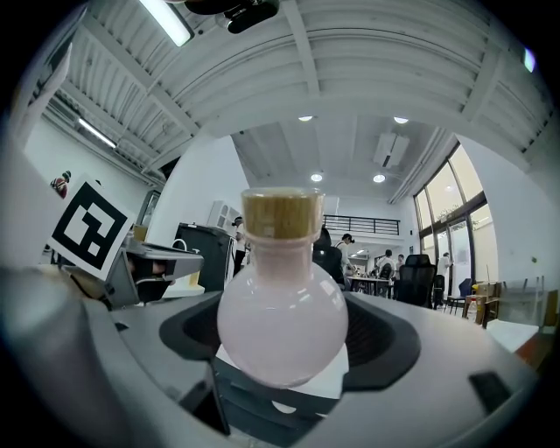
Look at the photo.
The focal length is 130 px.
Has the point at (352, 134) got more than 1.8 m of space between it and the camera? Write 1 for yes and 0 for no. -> 1
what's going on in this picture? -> a round bottle with a cork-like stopper is right in front of the gripper in a big white room with people and desks in the background.
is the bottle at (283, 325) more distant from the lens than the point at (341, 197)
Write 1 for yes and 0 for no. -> 0
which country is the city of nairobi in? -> kenya
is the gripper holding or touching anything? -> looks like a stoppered bottle between its fingers
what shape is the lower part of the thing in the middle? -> it's round like a ball.
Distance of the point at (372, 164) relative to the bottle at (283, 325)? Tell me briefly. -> Straight line: 7.19 m.
